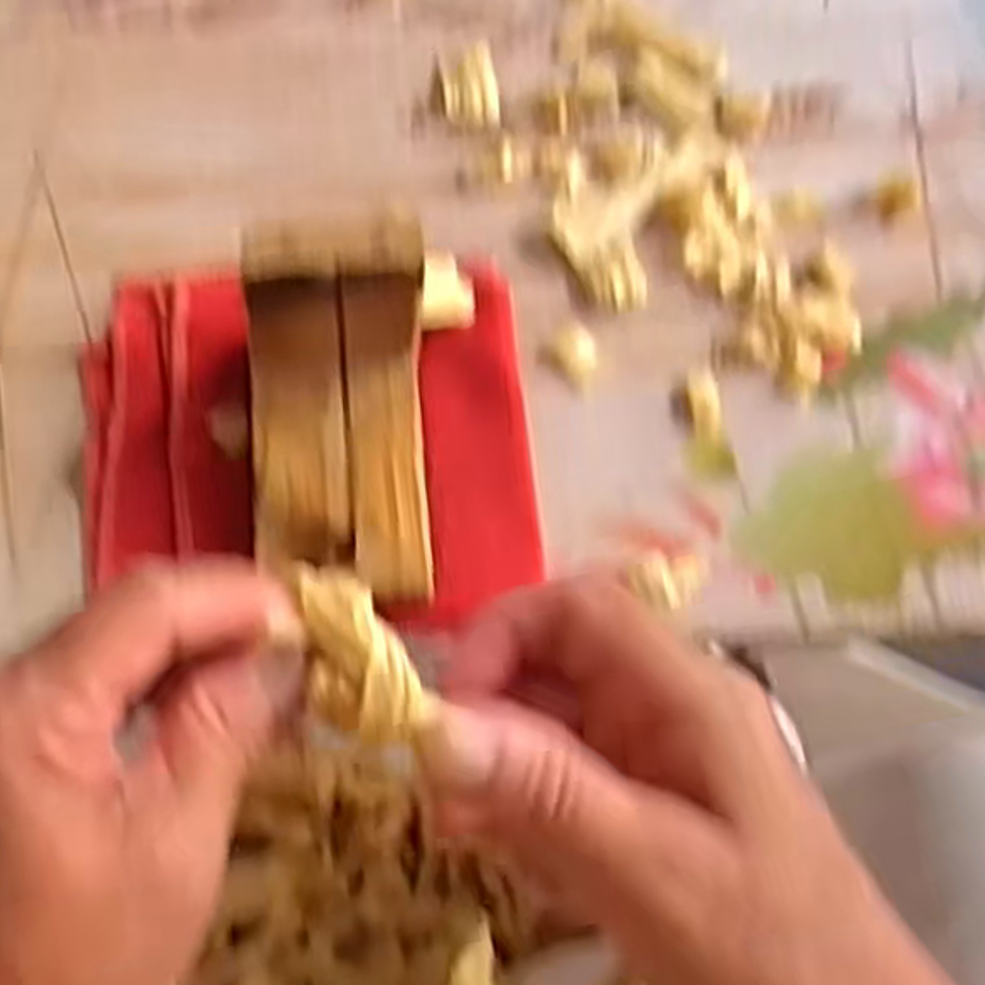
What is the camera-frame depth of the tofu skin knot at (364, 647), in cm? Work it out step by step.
Edges: (297, 568), (403, 749)
Real size across the line of sight ≈ 4.6 cm
Apparent size = sqrt((403 - 297)^2 + (749 - 568)^2) = 210 px
Focal length ≈ 1260 px
Depth = focal length * real size / apparent size = 1260 * 4.6 / 210 = 27.6 cm
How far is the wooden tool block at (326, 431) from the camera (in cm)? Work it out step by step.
Edges: (371, 215), (383, 602)
Real size across the line of sight ≈ 13.0 cm
Apparent size = sqrt((383 - 371)^2 + (602 - 215)^2) = 387 px
Depth = focal length * real size / apparent size = 1260 * 13.0 / 387 = 42.3 cm
